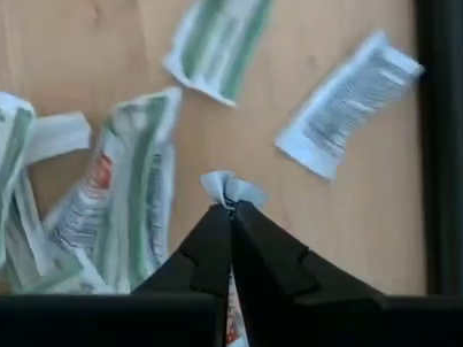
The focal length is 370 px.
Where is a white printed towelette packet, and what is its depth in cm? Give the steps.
Pixel: (369, 82)
Endpoints: (300, 163), (396, 50)
Size in pixels = √((396 - 300)² + (163 - 50)²) = 148 px
True size ≈ 6.1 cm
Distance from the camera = focal length · true size / size in pixels = 370 · 6.1 / 148 = 15.2 cm
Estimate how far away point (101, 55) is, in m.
0.148
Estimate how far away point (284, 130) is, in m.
0.156
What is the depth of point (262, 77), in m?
0.154
